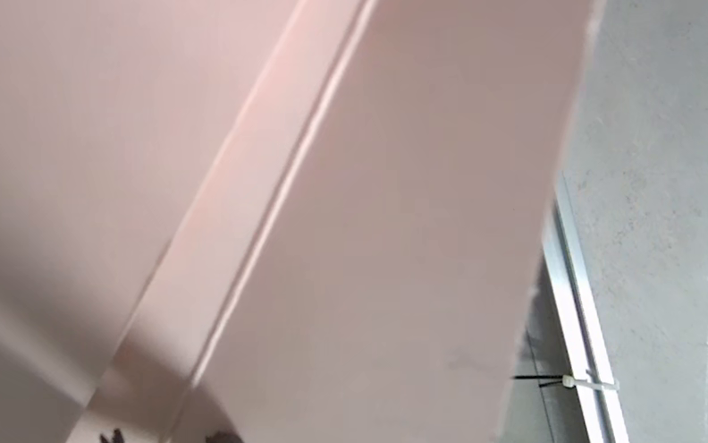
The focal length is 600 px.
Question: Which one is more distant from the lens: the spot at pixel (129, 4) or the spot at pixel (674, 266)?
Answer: spot at pixel (674, 266)

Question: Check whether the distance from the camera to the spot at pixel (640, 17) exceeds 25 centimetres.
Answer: yes

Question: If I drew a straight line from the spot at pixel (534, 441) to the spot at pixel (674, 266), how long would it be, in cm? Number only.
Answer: 20.1

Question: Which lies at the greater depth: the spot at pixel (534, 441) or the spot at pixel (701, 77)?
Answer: spot at pixel (534, 441)

